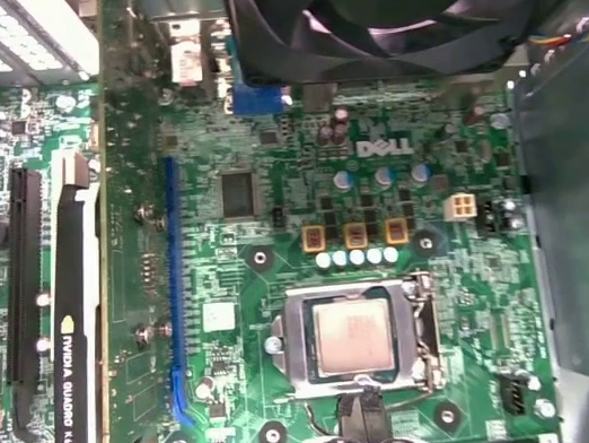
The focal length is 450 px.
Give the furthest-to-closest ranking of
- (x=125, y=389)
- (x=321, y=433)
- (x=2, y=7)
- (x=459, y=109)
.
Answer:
(x=459, y=109) > (x=321, y=433) > (x=2, y=7) > (x=125, y=389)

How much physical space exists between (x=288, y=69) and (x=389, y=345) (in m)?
0.119

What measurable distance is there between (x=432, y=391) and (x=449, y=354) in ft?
0.058

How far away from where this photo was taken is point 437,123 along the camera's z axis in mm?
210

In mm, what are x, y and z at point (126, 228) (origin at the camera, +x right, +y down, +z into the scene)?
(-52, 2, 142)

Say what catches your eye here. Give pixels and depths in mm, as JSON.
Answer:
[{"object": "black fan", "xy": [376, 0], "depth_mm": 114}, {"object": "cpu", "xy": [352, 338], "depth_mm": 189}, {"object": "green motherboard", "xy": [242, 270], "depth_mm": 198}, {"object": "graphics card", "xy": [77, 328], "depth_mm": 124}]

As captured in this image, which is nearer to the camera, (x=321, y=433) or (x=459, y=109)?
(x=321, y=433)

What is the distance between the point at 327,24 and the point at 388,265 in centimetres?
10.5

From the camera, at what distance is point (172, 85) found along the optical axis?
204 mm

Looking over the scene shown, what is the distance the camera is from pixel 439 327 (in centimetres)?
19.6

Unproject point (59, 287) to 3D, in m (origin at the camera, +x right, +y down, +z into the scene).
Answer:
(-0.065, 0.018, 0.126)

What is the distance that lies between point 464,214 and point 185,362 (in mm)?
136

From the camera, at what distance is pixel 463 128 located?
21.0 cm

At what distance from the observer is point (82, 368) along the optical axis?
0.122 m

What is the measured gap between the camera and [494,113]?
0.212 m

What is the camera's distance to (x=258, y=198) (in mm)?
203

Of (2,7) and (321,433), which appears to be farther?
(321,433)

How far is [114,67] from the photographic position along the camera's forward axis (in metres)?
0.145
